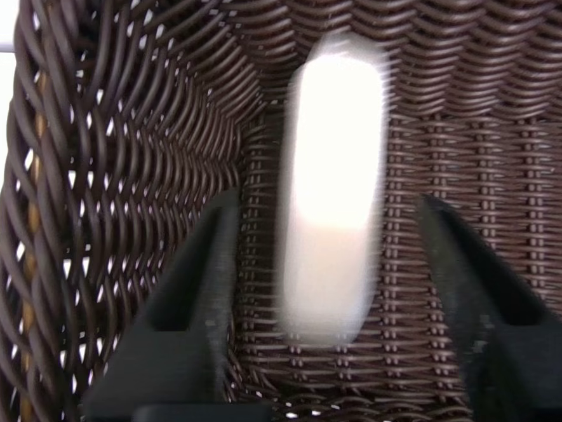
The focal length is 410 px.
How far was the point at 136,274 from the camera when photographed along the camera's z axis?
133 mm

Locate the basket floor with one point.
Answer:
(526, 243)

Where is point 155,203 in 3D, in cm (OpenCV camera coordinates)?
(-4.3, -0.2, 14.3)

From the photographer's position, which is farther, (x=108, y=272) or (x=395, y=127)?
(x=395, y=127)

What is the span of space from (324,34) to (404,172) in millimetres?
77

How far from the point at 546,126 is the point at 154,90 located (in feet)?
0.548

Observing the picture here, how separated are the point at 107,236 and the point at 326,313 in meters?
0.091

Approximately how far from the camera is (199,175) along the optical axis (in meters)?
0.172

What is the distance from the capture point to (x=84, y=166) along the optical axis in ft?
0.365

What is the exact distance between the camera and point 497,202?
182 mm

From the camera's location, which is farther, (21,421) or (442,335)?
(442,335)

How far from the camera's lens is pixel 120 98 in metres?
0.122

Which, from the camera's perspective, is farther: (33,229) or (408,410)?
(408,410)

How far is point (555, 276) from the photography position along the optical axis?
0.576ft

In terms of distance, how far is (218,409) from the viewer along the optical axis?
2.67 inches

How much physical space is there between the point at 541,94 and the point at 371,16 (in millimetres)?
87

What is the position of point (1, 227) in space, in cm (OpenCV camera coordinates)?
(-6.9, 0.4, 10.2)

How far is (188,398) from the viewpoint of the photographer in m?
0.071
